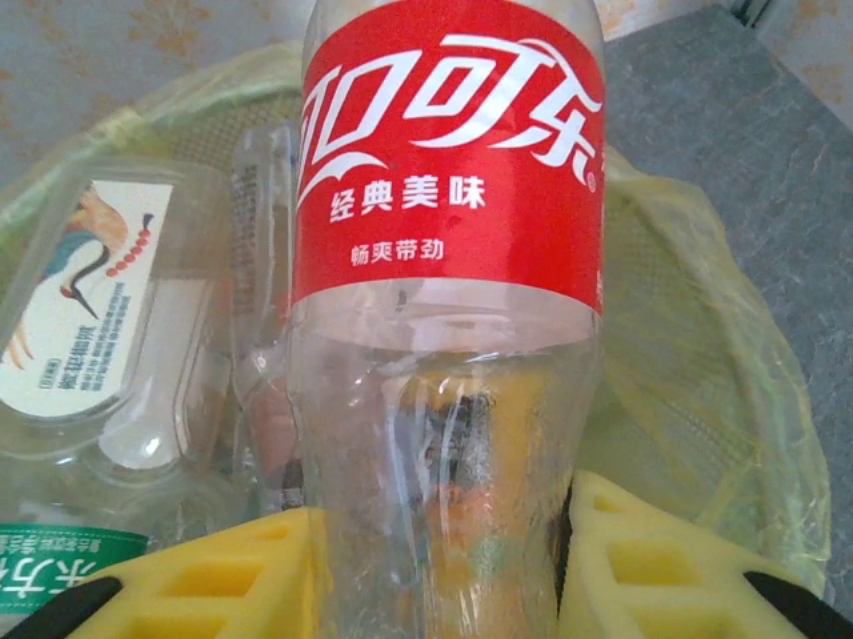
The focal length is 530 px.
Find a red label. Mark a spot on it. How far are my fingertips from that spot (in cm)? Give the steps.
Where the fingertips would meet: pixel (426, 514), depth ≈ 9.4 cm
Red label: pixel (455, 112), depth ≈ 7.6 cm
Forward = object depth - fingertip depth = 7.6 - 9.4 = -1.8 cm
Right of the fingertips ≈ 0.4 cm
Down from the fingertips ≈ -6.5 cm
Straight-line distance = √(forward² + right² + down²) = √((-1.8)² + 0.4² + (-6.5)²) = 6.8 cm
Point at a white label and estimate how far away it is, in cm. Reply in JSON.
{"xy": [63, 362], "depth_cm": 13.8}
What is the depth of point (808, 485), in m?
0.13
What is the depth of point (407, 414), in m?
0.07
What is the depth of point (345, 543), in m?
0.07
